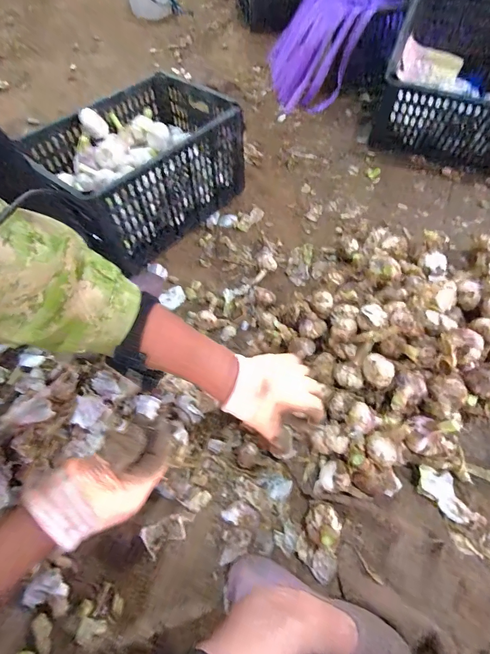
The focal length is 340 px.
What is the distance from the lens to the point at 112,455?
0.30 m

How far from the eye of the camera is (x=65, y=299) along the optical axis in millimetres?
318

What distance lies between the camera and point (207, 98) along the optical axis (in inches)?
33.37

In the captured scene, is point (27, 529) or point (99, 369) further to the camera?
point (99, 369)

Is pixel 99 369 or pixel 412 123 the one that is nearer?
pixel 99 369

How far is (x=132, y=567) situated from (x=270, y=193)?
928 millimetres

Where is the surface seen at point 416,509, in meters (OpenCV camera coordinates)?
(0.268, 0.284, 0.533)

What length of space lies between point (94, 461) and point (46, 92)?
1813 millimetres

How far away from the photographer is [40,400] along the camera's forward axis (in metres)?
0.55

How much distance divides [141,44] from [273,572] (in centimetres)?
194.0

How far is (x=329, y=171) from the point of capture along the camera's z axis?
102.2cm

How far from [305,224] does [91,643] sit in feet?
2.93

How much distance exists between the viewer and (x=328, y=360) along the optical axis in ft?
2.03

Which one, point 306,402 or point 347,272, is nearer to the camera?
point 306,402

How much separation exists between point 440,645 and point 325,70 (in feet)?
5.19

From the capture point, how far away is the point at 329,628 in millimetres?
405

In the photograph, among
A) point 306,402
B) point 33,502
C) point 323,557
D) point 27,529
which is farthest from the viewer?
point 323,557

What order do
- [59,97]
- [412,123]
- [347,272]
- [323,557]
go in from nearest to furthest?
1. [323,557]
2. [347,272]
3. [412,123]
4. [59,97]

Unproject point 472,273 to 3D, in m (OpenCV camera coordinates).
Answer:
(0.499, -0.117, 0.749)

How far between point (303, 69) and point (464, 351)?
1.28 m

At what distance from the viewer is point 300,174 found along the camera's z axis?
1028mm

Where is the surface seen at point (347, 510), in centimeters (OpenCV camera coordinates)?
(16.1, 28.7, 53.4)

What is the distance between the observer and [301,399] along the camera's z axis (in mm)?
408
